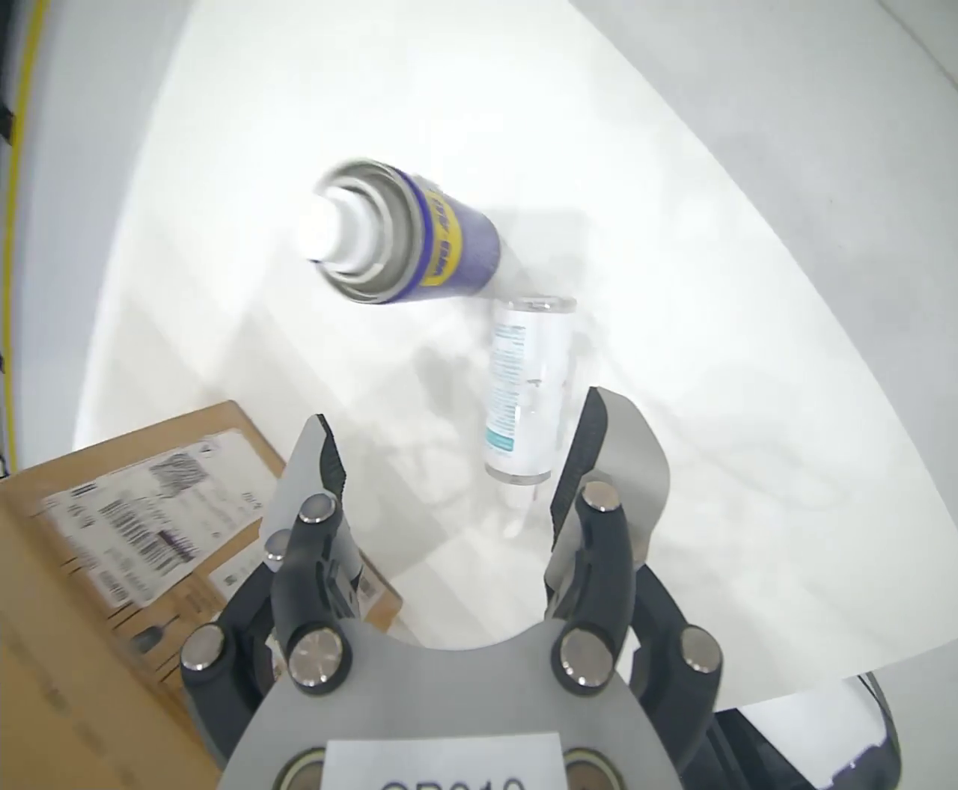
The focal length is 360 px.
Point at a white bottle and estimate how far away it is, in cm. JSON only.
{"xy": [530, 354], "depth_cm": 15.9}
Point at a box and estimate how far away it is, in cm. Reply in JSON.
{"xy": [121, 552], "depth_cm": 19.1}
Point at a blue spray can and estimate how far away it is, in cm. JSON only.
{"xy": [380, 231], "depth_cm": 10.4}
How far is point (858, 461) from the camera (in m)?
0.16
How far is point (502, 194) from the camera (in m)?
0.18
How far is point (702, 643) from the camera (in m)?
0.07
